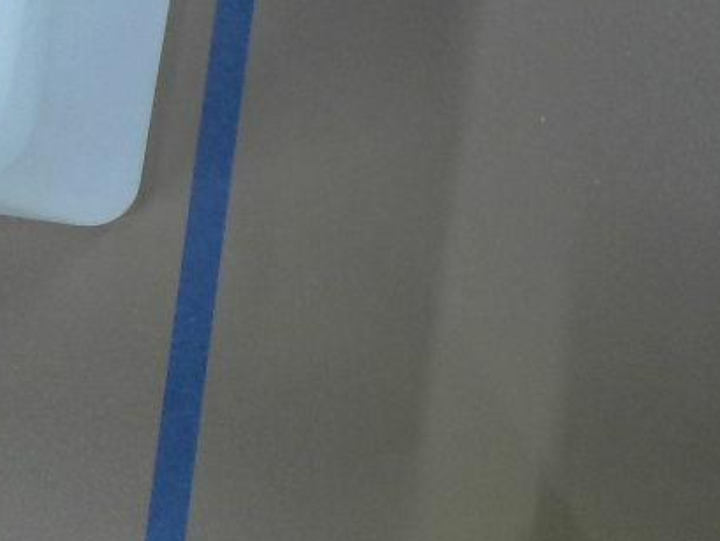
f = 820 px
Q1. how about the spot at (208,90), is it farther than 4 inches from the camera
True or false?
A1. True

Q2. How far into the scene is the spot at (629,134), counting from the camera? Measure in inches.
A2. 8.7 inches

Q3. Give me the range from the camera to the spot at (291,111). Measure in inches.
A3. 8.7 inches

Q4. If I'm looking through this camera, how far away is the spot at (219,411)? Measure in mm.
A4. 213 millimeters

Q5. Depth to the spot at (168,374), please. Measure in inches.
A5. 8.4 inches

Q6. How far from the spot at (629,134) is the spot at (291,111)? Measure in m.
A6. 0.091 meters

